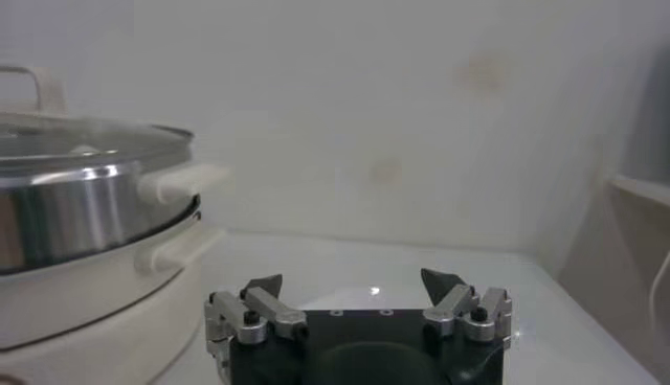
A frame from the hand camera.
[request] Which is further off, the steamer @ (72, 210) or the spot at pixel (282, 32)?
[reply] the spot at pixel (282, 32)
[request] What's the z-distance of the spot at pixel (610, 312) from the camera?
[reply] about 67.3 centimetres
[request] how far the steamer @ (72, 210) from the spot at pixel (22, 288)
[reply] about 5.8 centimetres
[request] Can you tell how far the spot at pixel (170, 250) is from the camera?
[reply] about 29.1 centimetres
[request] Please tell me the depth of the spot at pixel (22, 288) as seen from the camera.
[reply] about 22.8 centimetres
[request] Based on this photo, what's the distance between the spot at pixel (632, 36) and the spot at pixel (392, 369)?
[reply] about 68.8 centimetres
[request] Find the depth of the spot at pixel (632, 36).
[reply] about 53.9 centimetres
